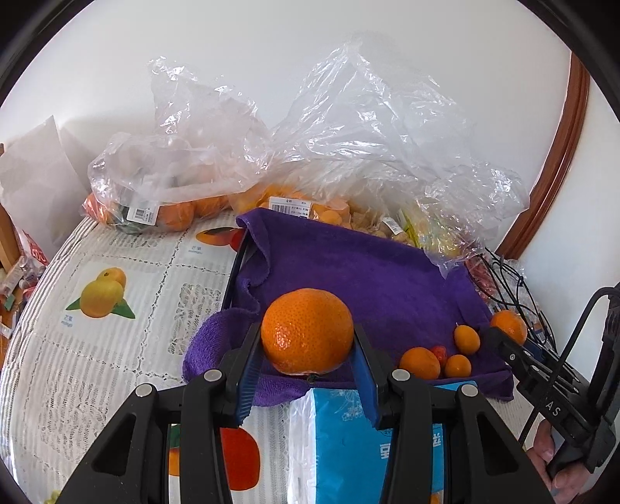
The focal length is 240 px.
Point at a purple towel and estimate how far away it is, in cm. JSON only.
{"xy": [367, 271], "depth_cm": 30.6}
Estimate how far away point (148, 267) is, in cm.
21.5
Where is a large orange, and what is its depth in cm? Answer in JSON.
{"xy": [307, 335], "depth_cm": 8.8}
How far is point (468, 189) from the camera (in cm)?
19.8
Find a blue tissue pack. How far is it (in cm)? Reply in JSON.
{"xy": [360, 442], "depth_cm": 10.3}
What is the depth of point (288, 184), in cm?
27.8
